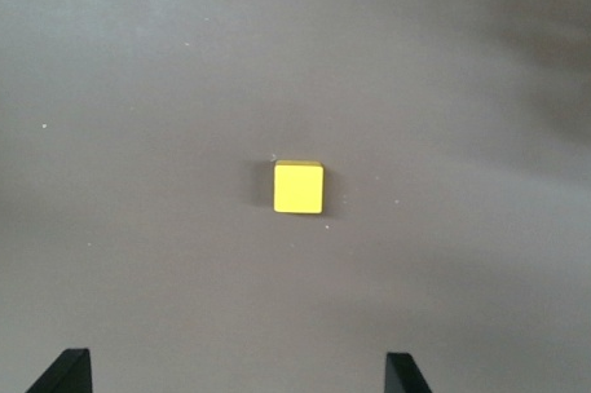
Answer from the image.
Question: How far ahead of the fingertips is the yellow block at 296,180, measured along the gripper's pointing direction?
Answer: 36.0 cm

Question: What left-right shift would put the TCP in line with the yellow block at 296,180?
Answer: right by 3.5 cm

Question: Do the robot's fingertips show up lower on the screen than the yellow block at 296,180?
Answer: yes

